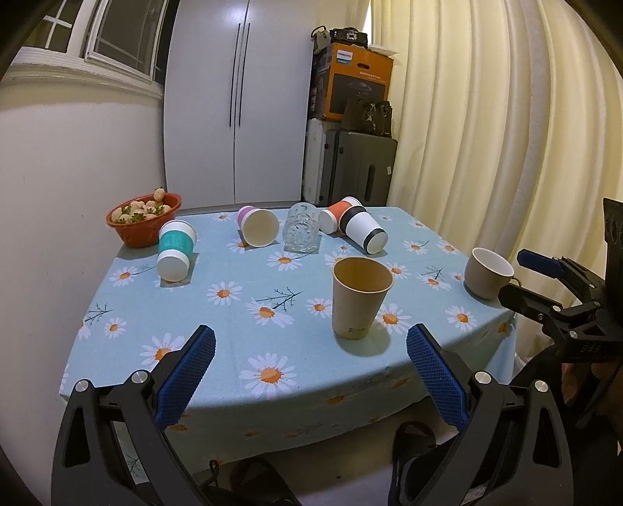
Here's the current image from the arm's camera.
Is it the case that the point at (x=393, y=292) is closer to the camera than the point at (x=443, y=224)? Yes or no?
Yes.
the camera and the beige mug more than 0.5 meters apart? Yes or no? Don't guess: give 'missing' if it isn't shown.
No.
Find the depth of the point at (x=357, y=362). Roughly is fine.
About 0.26 meters.
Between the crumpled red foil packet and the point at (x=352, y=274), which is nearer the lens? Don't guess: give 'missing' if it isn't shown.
missing
